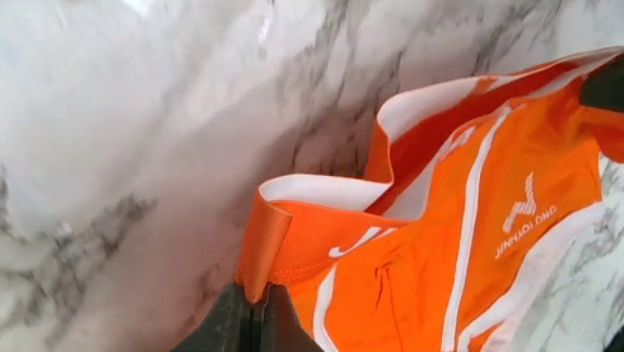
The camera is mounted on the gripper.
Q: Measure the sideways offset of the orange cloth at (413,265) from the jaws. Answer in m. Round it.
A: I'd say 0.08 metres right.
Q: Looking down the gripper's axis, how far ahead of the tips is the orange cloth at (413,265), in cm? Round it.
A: About 9 centimetres.
